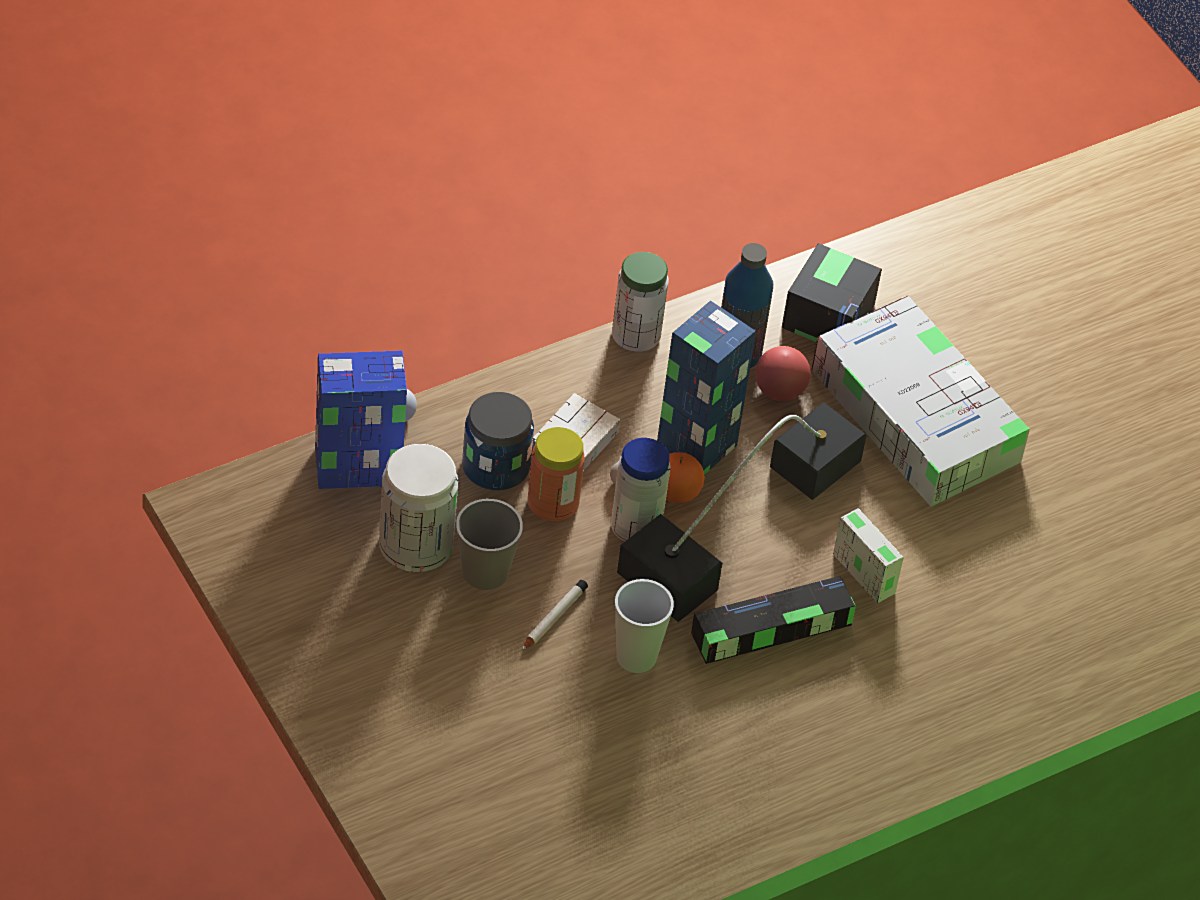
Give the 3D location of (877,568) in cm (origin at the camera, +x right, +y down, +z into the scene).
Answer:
(32.1, 13.7, 430.9)

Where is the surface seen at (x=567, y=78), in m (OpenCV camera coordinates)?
(-0.050, -0.575, 5.770)

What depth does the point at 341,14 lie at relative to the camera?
5821 millimetres

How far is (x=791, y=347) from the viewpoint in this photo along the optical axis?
177.55 inches

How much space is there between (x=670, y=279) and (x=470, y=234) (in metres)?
0.306

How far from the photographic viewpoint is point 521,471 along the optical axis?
439.3 cm

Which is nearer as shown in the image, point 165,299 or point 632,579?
point 632,579

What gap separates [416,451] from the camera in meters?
4.255

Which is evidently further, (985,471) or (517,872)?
(985,471)

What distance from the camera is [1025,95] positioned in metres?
5.824

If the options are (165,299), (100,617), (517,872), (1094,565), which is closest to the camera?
(517,872)

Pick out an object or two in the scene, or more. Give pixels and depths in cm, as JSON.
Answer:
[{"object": "jar", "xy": [640, 486], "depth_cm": 428.3}, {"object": "ball", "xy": [782, 373], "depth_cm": 448.1}]

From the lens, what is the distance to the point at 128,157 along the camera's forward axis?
18.344 ft

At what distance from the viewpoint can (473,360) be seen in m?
5.390

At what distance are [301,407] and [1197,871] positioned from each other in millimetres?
1762

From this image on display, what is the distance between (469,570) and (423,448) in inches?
6.01

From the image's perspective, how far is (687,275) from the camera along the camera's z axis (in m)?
5.528

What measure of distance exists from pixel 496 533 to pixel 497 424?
0.426ft
